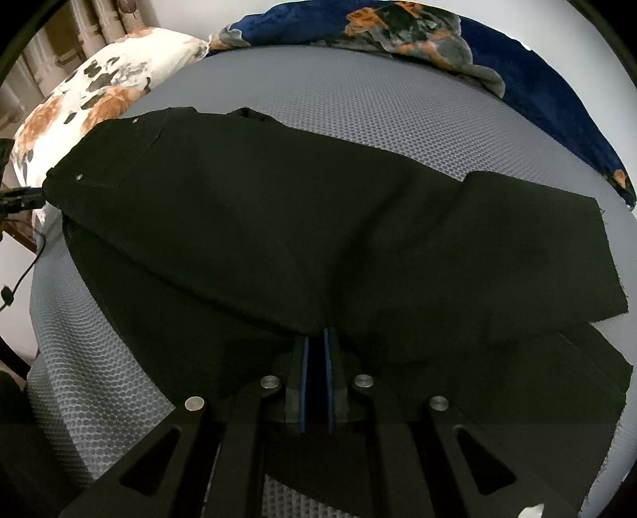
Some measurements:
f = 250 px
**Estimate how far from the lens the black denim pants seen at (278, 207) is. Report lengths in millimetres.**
155 millimetres

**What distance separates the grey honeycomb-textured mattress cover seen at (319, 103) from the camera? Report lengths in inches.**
9 inches

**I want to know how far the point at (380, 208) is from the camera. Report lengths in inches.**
6 inches

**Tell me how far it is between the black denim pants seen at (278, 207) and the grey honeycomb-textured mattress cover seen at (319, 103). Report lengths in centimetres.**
16 centimetres

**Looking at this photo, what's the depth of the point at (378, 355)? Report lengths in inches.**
5 inches

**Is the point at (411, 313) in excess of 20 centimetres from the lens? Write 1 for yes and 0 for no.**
0

